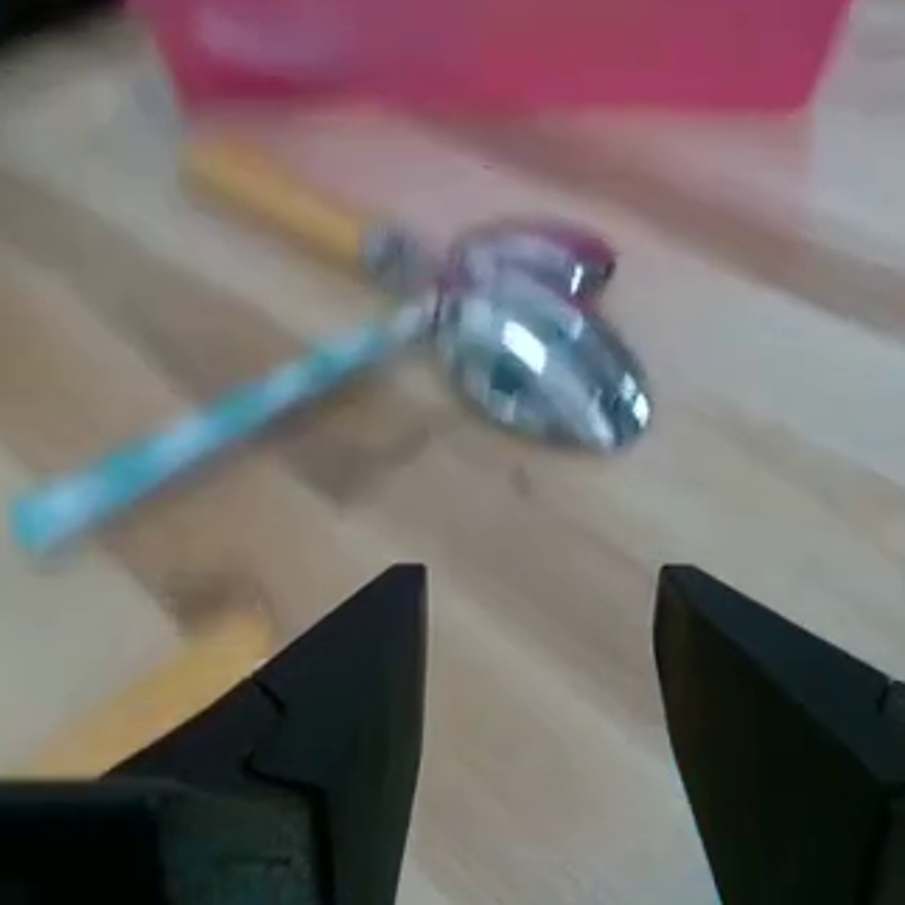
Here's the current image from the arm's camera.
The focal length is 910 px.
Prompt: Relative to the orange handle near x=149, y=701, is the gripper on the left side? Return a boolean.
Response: False

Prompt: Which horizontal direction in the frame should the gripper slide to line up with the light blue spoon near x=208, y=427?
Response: Left

